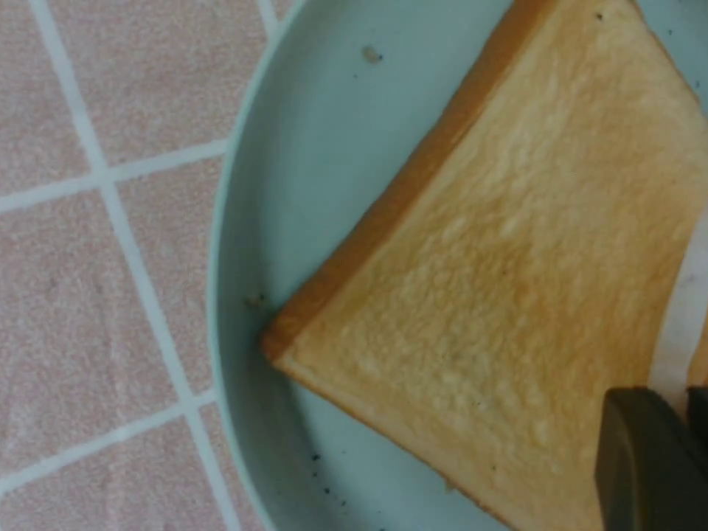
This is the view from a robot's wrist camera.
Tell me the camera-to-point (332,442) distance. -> Looks like 15.8 cm.
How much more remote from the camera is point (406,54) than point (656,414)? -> 6.2 cm, approximately.
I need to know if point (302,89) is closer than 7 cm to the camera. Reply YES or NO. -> NO
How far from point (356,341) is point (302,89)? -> Close to 5.6 cm.
